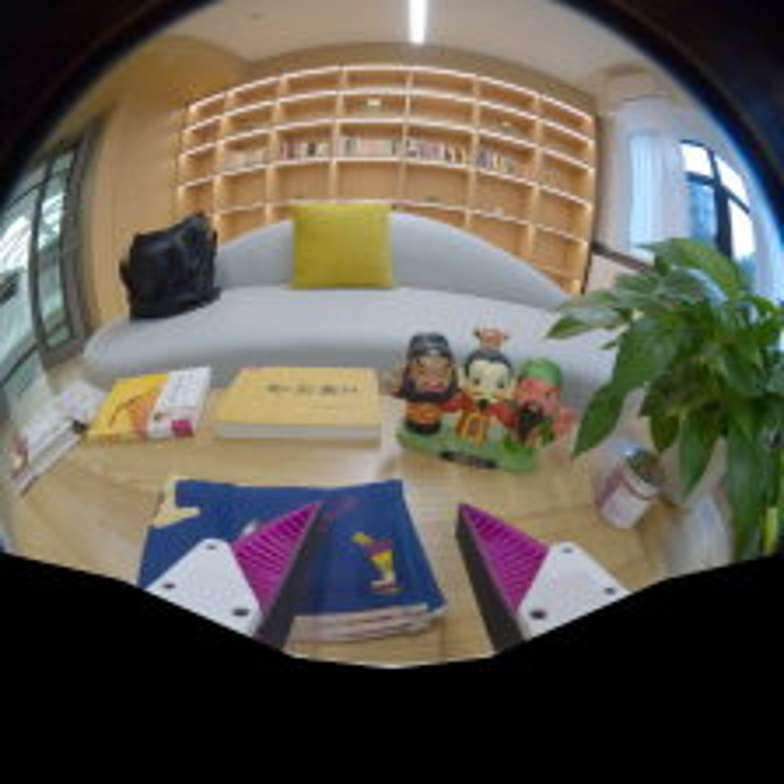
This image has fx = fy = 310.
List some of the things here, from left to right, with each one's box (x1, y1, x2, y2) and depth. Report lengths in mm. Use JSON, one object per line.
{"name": "light gray sofa", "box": [84, 214, 612, 420], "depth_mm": 1227}
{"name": "yellow book", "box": [88, 368, 210, 441], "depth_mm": 340}
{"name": "black leather bag", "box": [119, 214, 220, 318], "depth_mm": 722}
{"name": "folded blue cloth", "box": [136, 480, 444, 616], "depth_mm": 216}
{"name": "yellow book", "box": [214, 368, 382, 441], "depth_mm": 364}
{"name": "yellow pillow", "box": [290, 203, 396, 290], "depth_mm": 1054}
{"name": "colorful figurine", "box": [382, 332, 458, 434], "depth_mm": 313}
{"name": "colorful figurine", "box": [444, 329, 514, 444], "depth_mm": 302}
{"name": "colorful figurine", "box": [504, 357, 574, 452], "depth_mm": 296}
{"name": "white can", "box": [595, 444, 665, 528], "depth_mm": 232}

